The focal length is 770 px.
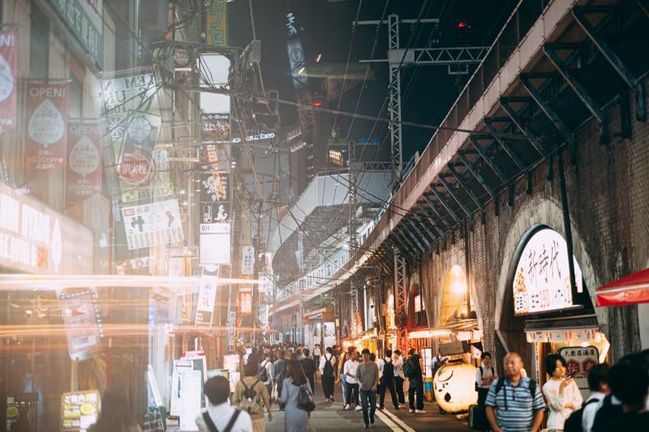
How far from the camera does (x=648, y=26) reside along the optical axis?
11359 millimetres

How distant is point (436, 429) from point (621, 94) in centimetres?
931

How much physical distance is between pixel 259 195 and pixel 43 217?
88.4ft

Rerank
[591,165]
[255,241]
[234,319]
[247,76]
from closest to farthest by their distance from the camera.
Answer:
[591,165] < [247,76] < [234,319] < [255,241]

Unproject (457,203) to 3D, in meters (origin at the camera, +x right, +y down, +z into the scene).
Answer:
(4.31, -0.42, 25.00)

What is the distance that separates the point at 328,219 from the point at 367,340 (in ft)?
83.9

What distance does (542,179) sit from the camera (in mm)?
17406

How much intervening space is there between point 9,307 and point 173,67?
15.7m

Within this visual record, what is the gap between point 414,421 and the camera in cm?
2025

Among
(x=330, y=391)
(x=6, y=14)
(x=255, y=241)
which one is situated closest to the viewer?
(x=6, y=14)

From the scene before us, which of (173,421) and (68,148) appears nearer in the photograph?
(68,148)

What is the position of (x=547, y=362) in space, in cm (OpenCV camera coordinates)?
(316, 208, 1088)

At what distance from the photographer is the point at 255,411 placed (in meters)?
11.8

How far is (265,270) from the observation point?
7162 cm

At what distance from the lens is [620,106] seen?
42.0ft

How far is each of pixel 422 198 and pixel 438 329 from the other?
4561 millimetres

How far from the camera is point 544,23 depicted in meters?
13.0

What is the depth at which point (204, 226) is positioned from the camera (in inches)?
1113

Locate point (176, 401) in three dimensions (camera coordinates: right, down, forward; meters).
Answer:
(-3.14, 3.95, 16.34)

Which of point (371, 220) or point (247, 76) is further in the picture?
point (371, 220)

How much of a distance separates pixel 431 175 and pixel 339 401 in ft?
34.1

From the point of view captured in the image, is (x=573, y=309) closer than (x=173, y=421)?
Yes

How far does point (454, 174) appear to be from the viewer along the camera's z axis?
21719 millimetres
